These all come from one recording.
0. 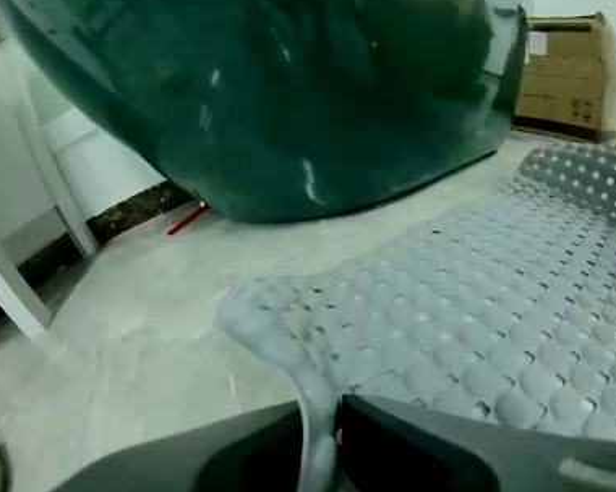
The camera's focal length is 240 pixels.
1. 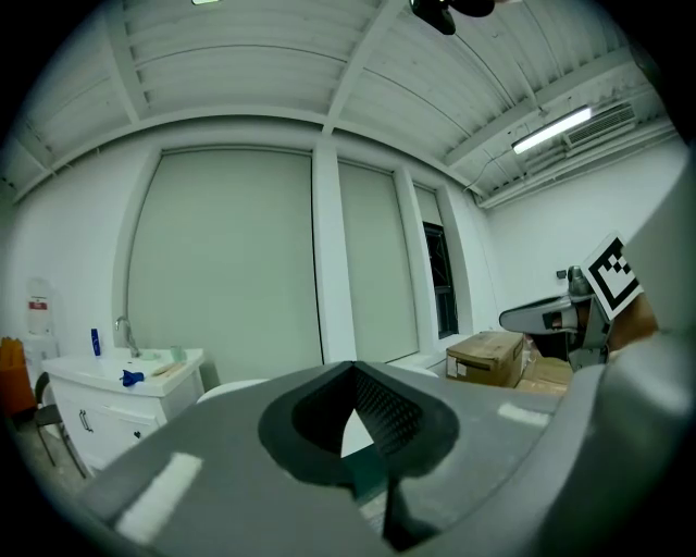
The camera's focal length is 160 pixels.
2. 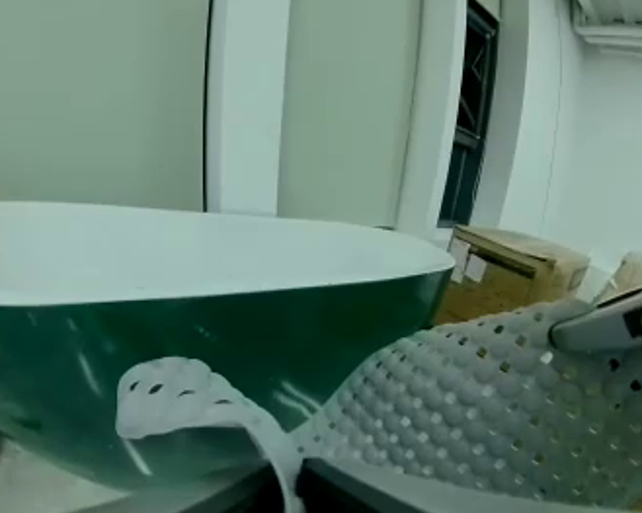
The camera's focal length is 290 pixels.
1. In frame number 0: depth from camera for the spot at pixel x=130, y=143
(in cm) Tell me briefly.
Estimated at 31.6 cm.
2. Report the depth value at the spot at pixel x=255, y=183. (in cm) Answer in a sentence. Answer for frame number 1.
Its depth is about 101.9 cm.
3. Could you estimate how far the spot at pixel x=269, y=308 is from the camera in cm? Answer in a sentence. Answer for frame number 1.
Its depth is about 99.4 cm.
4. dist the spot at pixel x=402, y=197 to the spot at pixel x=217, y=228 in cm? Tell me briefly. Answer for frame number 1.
Best guess: 168.0 cm.
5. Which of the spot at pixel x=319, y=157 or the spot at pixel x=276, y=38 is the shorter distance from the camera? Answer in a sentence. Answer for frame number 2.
The spot at pixel x=276, y=38 sits closer.
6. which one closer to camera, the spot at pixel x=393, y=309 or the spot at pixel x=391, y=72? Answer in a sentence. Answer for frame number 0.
It's the spot at pixel x=393, y=309.
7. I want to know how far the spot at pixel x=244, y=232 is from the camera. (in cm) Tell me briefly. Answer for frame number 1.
Roughly 96.9 cm.
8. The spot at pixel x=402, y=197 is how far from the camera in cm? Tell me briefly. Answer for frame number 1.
159.8 cm from the camera.
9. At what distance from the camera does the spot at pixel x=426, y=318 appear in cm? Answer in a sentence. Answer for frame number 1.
It's about 146.6 cm away.
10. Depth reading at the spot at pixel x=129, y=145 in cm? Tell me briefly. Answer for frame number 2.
77.2 cm, roughly.
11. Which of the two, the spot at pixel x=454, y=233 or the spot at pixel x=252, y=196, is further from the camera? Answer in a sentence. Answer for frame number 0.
The spot at pixel x=252, y=196, it's more distant.
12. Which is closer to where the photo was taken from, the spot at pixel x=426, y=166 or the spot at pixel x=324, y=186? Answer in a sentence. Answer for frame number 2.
The spot at pixel x=324, y=186 is in front.
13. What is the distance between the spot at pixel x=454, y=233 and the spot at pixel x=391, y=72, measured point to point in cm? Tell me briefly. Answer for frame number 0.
Somewhere around 21.3 cm.
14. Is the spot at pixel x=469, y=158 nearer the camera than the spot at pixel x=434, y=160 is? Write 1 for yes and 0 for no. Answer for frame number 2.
0
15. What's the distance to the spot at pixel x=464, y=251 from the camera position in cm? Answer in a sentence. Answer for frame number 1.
The spot at pixel x=464, y=251 sits about 176.6 cm away.
